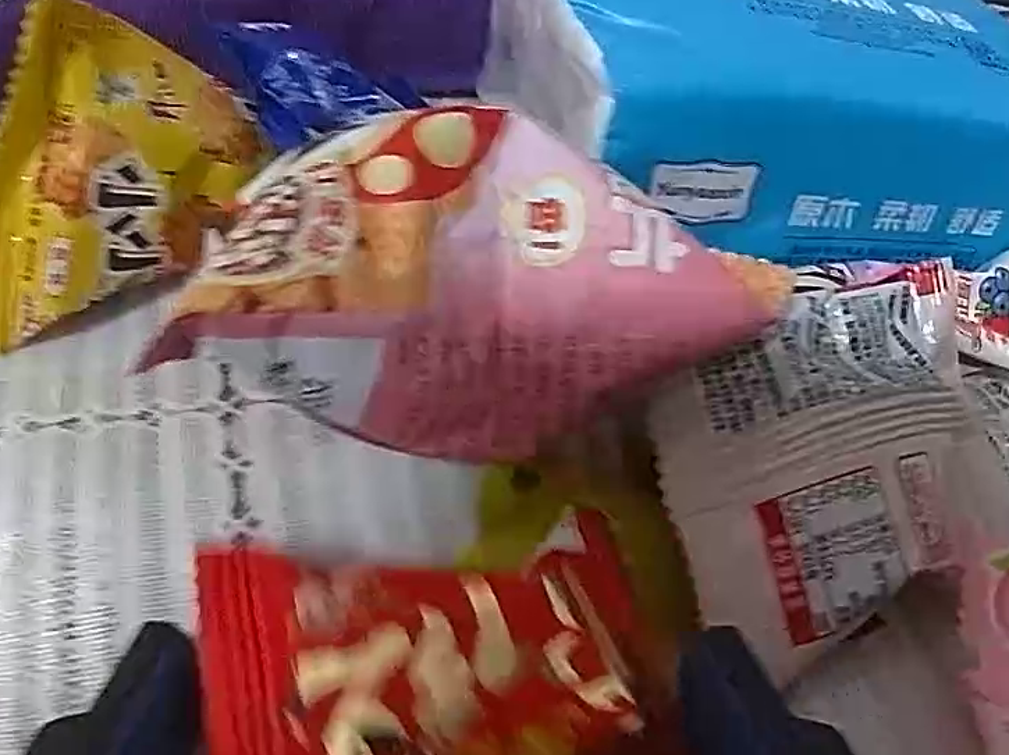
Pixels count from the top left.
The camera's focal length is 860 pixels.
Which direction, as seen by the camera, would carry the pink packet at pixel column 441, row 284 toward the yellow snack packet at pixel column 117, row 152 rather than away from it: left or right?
left

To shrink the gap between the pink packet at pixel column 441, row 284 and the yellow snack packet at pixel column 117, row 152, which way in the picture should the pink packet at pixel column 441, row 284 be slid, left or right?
left

